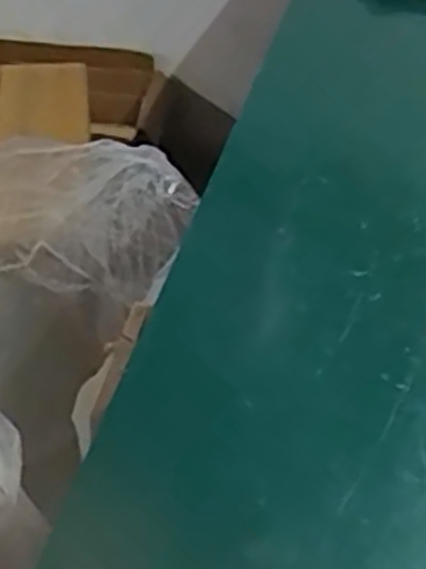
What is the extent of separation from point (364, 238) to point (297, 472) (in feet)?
0.553

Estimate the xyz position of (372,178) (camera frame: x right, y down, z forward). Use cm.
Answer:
(9.9, -6.7, 53.3)

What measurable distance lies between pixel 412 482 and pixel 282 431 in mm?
54

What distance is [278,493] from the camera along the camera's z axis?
345mm

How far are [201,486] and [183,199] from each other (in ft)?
0.945

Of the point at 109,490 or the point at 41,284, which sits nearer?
the point at 109,490

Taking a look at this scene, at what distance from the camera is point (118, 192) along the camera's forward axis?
62.8cm

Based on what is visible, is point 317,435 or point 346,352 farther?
point 346,352

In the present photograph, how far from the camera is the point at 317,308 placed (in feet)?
1.406

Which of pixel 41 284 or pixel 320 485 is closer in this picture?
pixel 320 485

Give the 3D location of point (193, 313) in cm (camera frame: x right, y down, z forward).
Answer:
(-1.0, 1.3, 41.5)

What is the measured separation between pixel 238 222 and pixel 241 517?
0.602ft

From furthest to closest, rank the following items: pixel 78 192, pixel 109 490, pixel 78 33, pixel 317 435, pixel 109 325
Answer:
pixel 78 33, pixel 109 325, pixel 78 192, pixel 317 435, pixel 109 490

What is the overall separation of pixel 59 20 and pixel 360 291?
1.522 m

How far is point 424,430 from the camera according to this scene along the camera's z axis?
376 millimetres

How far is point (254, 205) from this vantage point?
48.9 centimetres

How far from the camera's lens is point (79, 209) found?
64.4 centimetres

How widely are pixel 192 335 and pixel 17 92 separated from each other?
0.699 m

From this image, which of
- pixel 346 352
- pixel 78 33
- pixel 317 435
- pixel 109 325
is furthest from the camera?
pixel 78 33

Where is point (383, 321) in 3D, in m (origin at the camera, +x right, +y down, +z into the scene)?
(0.083, 0.017, 0.424)

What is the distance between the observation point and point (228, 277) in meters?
0.434

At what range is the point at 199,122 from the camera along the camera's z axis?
64.55 inches

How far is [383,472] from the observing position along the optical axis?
0.356 m
